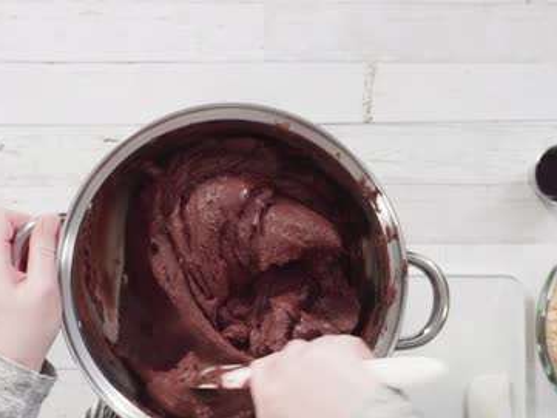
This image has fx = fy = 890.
(1) ok so the stainless steel pot and the white spatula handle at (x=375, y=369), which one is further away from the camera in this shot
Solution: The stainless steel pot is more distant.
(2) Can you tell if the pot rim is more than 30 inches away from the camera? Answer yes or no.
Solution: No.
(3) Compare the spot at (x=250, y=232) with the spot at (x=401, y=124): which one is closer to the camera?
Solution: The spot at (x=250, y=232) is in front.
(4) Compute the depth of the spot at (x=463, y=138) in camera coordinates. Use inches.
Solution: Approximately 35.8 inches.
(5) Estimate the true distance between the pot rim at (x=122, y=156) and the white spatula handle at (x=375, y=369). Use inches.
Solution: Approximately 9.4 inches.
